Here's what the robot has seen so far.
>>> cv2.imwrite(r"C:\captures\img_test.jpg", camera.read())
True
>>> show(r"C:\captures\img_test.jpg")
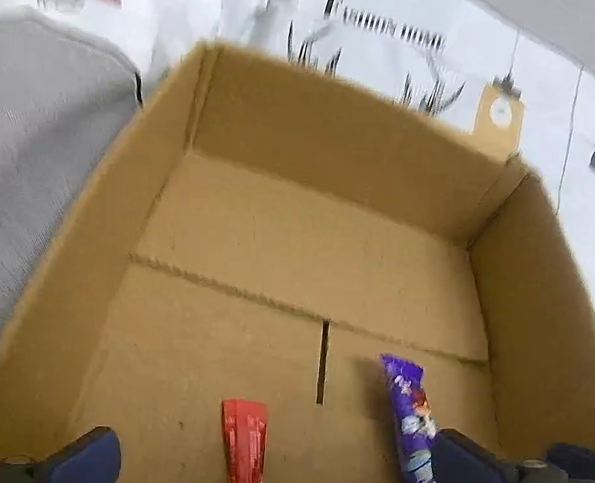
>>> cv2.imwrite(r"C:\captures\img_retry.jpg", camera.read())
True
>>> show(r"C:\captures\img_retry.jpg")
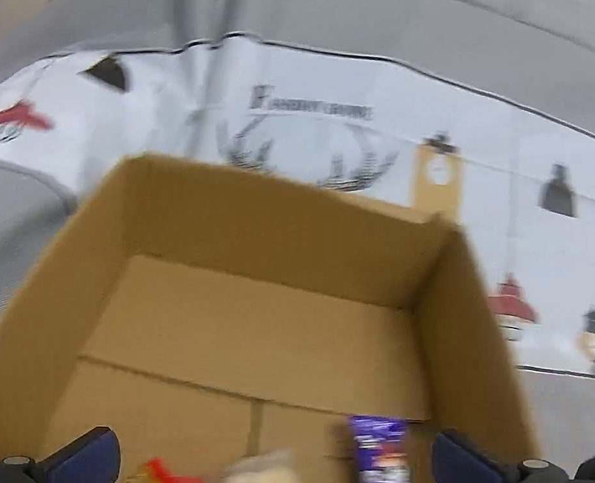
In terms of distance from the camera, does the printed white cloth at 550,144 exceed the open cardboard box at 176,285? Yes.
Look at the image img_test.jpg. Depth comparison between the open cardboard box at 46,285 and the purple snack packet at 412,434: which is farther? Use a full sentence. Checking the open cardboard box at 46,285 against the purple snack packet at 412,434, the farther from the camera turns out to be the purple snack packet.
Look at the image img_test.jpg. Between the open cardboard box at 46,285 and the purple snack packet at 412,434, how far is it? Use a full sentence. The distance from the purple snack packet at 412,434 to the open cardboard box at 46,285 is 0.202 meters.
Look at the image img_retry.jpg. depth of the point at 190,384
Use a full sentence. Relative to the camera, the point at 190,384 sits at a depth of 0.324 meters.
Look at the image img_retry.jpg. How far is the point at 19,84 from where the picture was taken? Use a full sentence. From where the picture was taken, the point at 19,84 is about 0.391 meters away.
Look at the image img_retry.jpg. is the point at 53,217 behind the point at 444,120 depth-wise No.
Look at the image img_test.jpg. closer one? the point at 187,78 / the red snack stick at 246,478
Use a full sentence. Of the point at 187,78 and the red snack stick at 246,478, the lower depth value goes to the red snack stick at 246,478.
